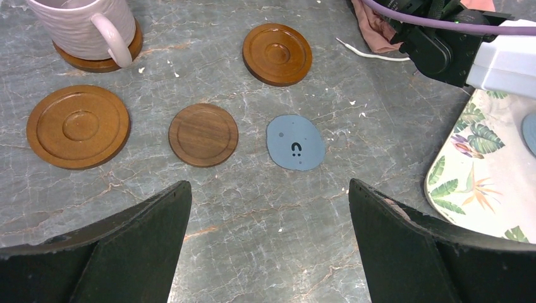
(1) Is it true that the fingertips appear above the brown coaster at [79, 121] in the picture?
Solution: No.
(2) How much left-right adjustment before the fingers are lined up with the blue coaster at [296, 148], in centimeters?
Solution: Looks like 3.8 cm right.
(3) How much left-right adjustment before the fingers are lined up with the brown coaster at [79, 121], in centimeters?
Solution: Looks like 23.4 cm left.
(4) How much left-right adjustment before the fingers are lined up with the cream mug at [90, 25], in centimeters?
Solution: Looks like 19.9 cm left.
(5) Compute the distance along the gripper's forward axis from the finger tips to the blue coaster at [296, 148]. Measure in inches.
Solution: That'd be 6.6 in.
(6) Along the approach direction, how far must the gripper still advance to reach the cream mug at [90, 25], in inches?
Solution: That'd be 8.7 in.
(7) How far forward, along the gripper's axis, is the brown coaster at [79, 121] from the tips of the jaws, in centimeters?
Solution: 16.2 cm forward.
